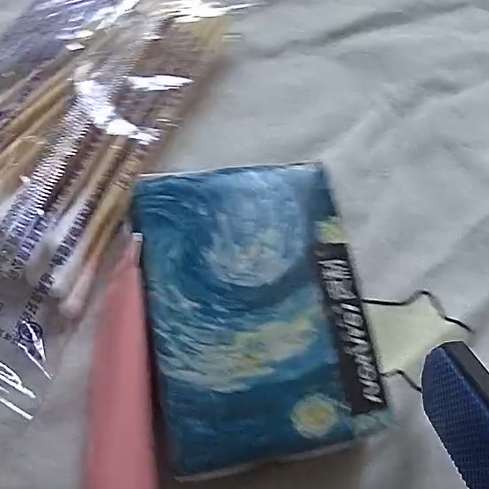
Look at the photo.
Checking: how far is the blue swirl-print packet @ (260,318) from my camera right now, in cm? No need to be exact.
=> I'd estimate 10 cm.
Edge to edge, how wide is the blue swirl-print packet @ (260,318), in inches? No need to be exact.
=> 2 in
